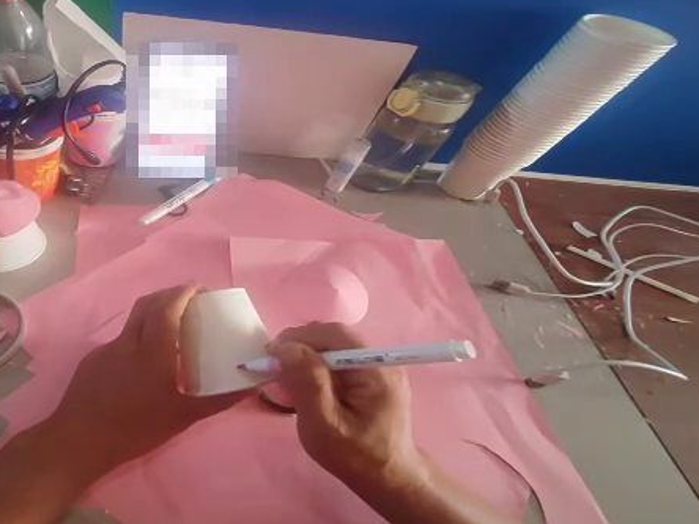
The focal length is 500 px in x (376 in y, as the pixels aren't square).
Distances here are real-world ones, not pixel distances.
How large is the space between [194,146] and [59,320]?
238 mm

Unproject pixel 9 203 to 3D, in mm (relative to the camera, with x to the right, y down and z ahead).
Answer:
(-237, -51, 303)

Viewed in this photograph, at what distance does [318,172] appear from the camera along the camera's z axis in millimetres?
564

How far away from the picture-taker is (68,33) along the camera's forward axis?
340 millimetres

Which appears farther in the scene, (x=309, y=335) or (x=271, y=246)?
(x=271, y=246)

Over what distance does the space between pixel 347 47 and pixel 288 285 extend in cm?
32.9

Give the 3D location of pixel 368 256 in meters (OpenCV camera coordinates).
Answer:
(0.013, -0.008, 0.482)

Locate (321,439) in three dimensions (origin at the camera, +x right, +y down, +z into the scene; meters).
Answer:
(-0.018, 0.110, 0.266)

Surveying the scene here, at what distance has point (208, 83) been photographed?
1.402 feet

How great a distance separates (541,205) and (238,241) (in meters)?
0.371

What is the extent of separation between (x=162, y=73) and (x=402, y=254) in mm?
313

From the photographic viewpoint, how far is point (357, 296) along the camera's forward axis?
44.6cm

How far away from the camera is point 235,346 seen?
308 millimetres

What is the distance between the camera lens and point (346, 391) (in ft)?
0.891

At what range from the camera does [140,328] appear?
292 millimetres

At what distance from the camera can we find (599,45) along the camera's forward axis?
16.76 inches

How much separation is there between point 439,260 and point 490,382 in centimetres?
13.9

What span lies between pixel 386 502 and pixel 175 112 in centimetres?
39.5

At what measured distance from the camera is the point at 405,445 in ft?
0.973
